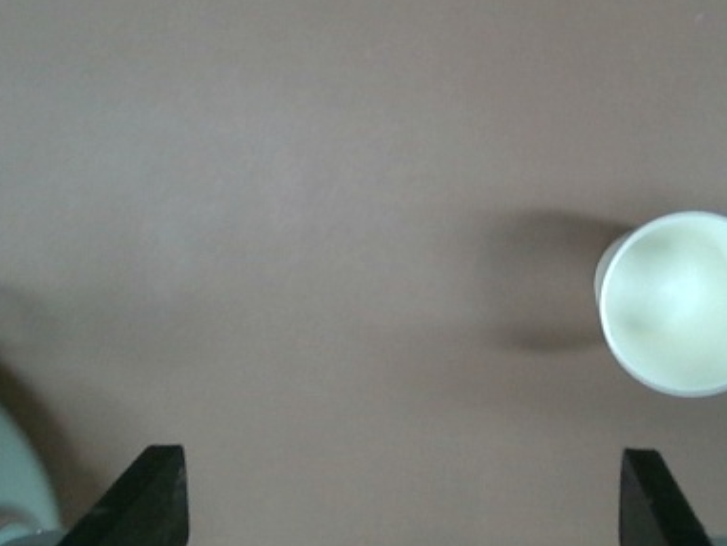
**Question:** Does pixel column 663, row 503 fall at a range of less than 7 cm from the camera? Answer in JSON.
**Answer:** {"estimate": false}

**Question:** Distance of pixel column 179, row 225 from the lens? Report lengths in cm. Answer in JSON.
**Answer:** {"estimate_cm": 40.9}

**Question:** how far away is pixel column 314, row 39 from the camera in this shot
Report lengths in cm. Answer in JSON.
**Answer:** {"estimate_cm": 39.1}

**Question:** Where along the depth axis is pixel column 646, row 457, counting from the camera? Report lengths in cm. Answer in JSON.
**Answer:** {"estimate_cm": 14.1}

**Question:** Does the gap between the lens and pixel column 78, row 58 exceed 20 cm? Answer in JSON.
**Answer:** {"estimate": true}

